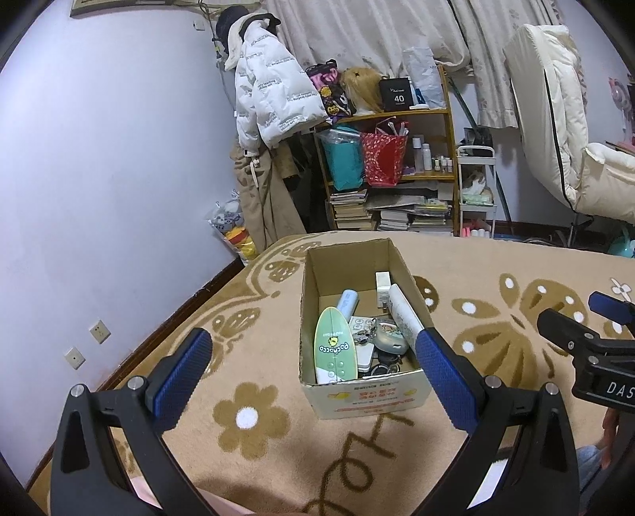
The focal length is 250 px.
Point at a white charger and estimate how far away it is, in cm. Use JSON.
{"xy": [383, 282], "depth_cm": 39.2}
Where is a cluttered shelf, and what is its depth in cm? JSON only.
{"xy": [430, 176], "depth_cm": 103.0}
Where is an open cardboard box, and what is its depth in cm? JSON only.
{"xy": [367, 393], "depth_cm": 21.8}
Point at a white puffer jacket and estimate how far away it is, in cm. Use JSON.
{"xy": [274, 99], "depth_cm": 79.9}
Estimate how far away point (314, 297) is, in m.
0.405
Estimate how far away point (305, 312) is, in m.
0.305
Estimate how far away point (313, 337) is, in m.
0.327
